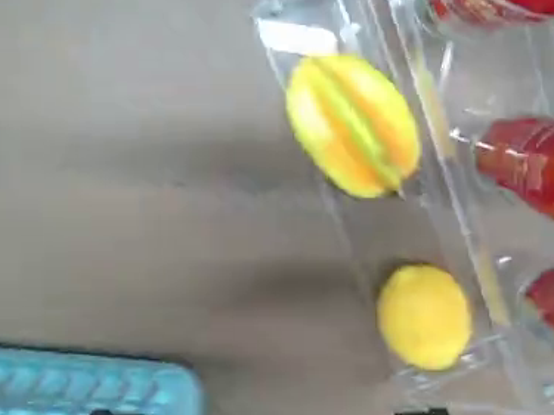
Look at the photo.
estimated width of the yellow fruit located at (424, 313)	3 inches
